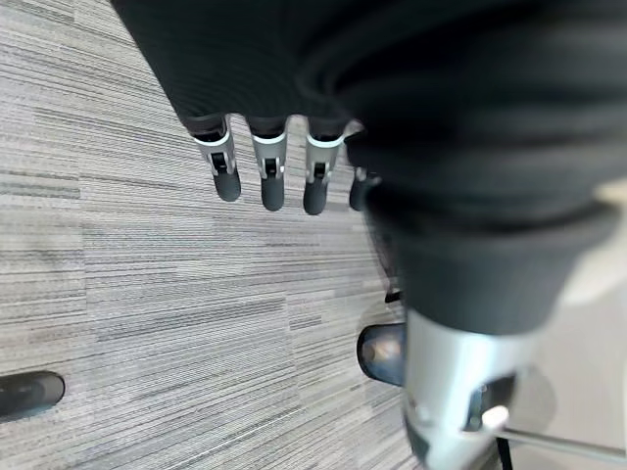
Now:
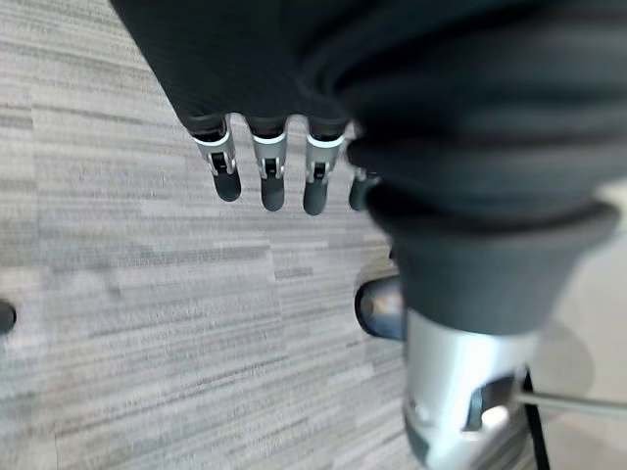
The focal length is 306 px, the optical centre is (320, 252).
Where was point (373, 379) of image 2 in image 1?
[372, 420]
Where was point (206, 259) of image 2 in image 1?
[232, 317]
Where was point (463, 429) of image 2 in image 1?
on the gripper
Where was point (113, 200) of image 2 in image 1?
[152, 266]
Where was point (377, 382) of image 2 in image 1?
[376, 422]
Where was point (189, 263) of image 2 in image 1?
[217, 322]
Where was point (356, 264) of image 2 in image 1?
[357, 310]
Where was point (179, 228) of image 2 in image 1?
[209, 289]
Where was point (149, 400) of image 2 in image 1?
[182, 459]
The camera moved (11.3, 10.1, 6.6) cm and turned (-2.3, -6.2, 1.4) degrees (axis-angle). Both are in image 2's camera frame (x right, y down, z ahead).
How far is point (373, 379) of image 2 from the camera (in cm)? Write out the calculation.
Same point in image 1: (372, 420)
Lens distortion: small
Corrected for the turn = (372, 420) rotated by (2.3, 6.2, -1.4) degrees = (409, 407)
Parallax in x = 409 − 373 = 36 px
Pixels from centre = 409 − 320 = 89 px
Depth = (focal length × move right − pixels from centre × move ahead) / parallax = (306 × 11.3 − 89 × 6.6) / 36 = (3457.8 − 587.4) / 36 = 2870.4 / 36 = 79.7 cm
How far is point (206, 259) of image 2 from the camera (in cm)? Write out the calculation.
Same point in image 1: (232, 317)
Lens distortion: small
Corrected for the turn = (232, 317) rotated by (2.3, 6.2, -1.4) degrees = (269, 305)
Parallax in x = 269 − 206 = 63 px
Pixels from centre = 269 − 320 = -51 px
Depth = (focal length × move right − pixels from centre × move ahead) / parallax = (306 × 11.3 − (-51) × 6.6) / 63 = (3457.8 − (-336.6)) / 63 = 3794.4 / 63 = 60.2 cm
